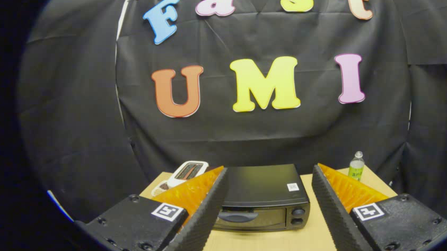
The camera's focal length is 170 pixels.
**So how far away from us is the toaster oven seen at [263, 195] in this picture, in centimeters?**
The depth is 42.4 cm.

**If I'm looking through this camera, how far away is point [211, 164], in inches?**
It's about 37.5 in away.

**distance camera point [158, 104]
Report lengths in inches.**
Somewhere near 37.5 in.

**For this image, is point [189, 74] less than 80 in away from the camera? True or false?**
true

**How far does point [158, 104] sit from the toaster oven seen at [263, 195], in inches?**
31.3 in or so.

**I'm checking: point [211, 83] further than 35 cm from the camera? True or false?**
true

